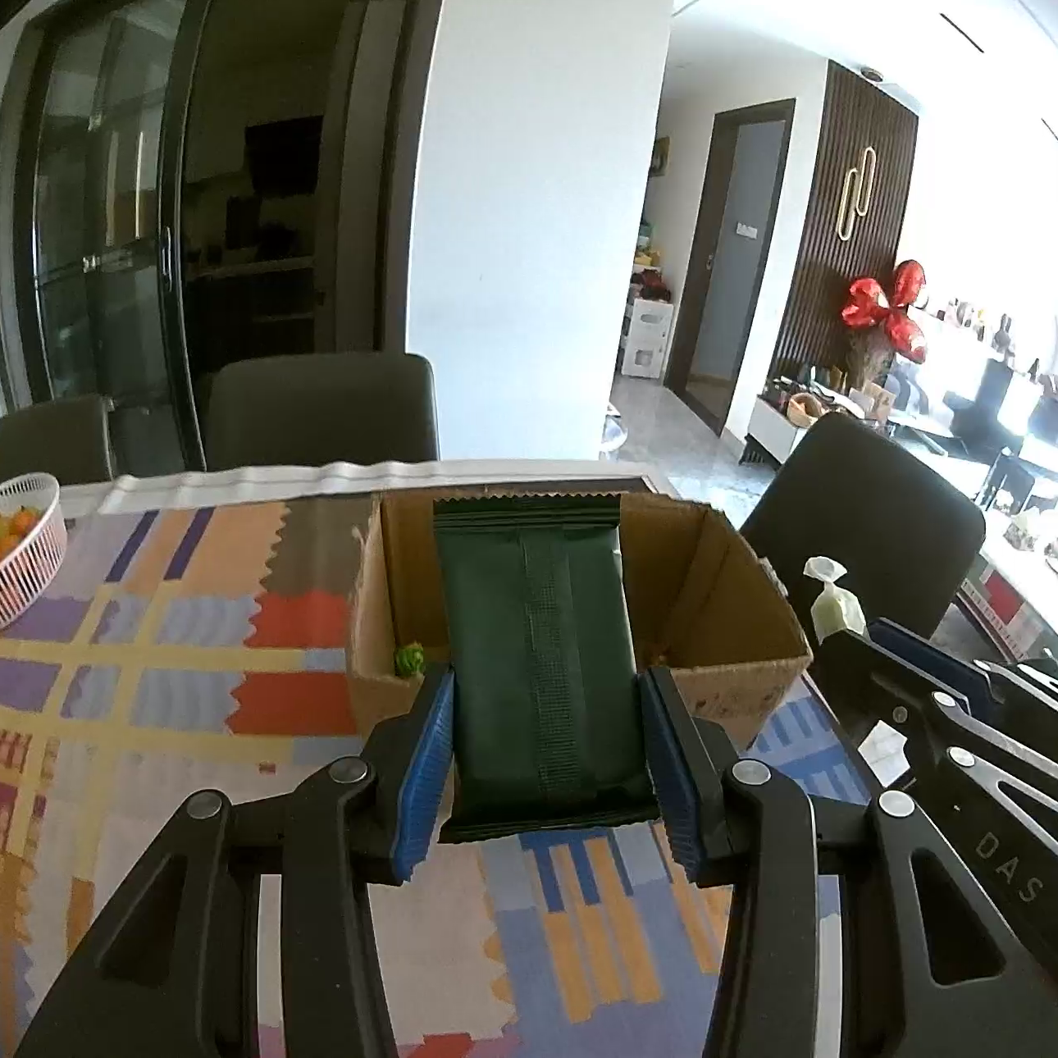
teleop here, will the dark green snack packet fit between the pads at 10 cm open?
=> Yep
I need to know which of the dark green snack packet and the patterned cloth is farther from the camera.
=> The patterned cloth
